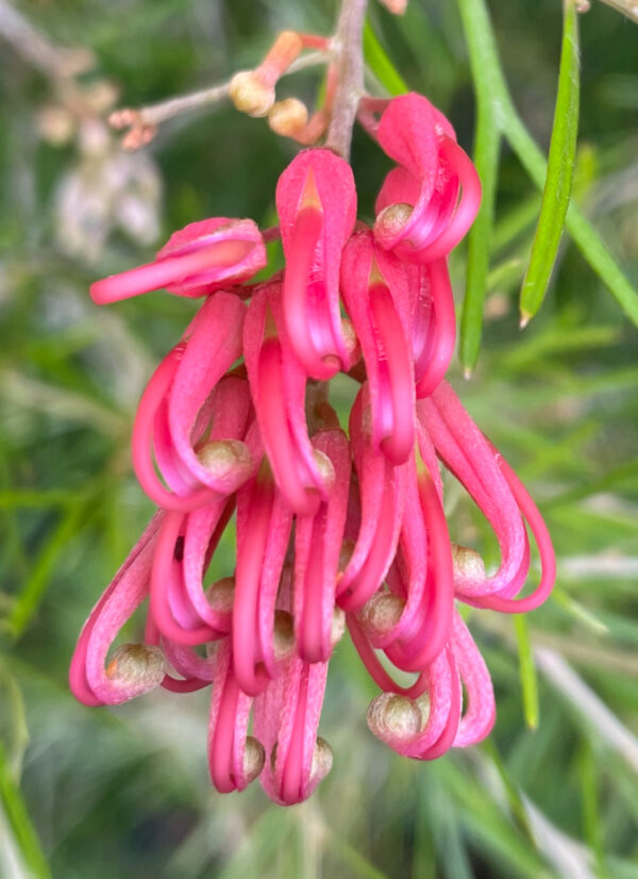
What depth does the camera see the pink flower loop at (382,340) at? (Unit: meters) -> 0.080 m.
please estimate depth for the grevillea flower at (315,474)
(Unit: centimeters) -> 7.9 cm.
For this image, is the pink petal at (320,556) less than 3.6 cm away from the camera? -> No.
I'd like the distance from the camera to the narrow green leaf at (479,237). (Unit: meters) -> 0.098 m.
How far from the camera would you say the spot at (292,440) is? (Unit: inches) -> 3.1 in.
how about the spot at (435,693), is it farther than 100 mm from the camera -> No.
